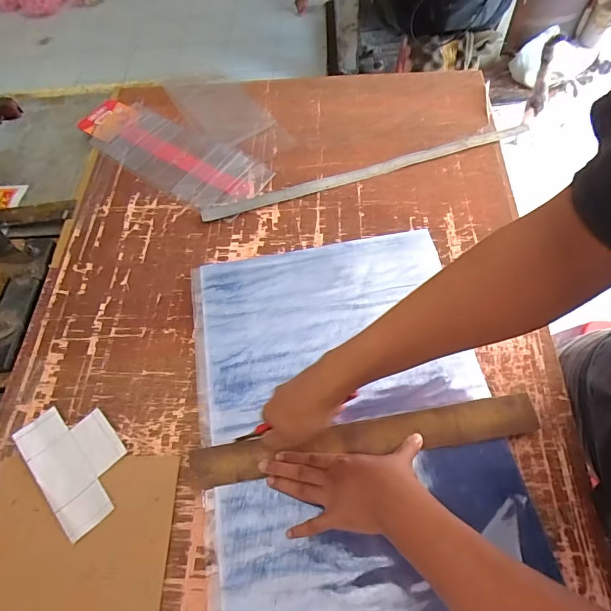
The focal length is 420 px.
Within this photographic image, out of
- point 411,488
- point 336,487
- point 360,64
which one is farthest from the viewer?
point 360,64

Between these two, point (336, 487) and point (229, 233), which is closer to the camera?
point (336, 487)

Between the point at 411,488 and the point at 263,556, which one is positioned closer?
the point at 411,488

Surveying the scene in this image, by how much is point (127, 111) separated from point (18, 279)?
1.327ft

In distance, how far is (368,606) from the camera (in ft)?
1.48

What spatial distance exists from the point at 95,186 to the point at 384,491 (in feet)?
2.40

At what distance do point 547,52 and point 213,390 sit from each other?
1852 millimetres

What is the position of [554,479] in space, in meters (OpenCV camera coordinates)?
(0.303, 0.212, 0.513)

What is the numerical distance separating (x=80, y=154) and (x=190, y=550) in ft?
2.48

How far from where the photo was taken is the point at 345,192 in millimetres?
744

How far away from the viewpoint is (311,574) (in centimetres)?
46.9

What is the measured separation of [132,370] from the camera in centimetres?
60.9

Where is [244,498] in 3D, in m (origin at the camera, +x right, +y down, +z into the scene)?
(-0.074, 0.234, 0.510)

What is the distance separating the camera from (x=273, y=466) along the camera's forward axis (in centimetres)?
51.5

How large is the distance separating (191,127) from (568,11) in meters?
2.31

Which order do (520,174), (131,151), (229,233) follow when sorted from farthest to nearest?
(520,174), (131,151), (229,233)

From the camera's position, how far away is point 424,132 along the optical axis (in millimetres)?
794

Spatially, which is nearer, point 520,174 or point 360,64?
point 520,174

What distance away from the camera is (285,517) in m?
0.50

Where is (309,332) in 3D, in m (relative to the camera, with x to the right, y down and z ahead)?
(0.006, 0.038, 0.601)

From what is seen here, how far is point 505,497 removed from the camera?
19.74 inches

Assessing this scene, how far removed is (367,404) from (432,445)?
93 mm

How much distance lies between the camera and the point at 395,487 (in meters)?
0.40
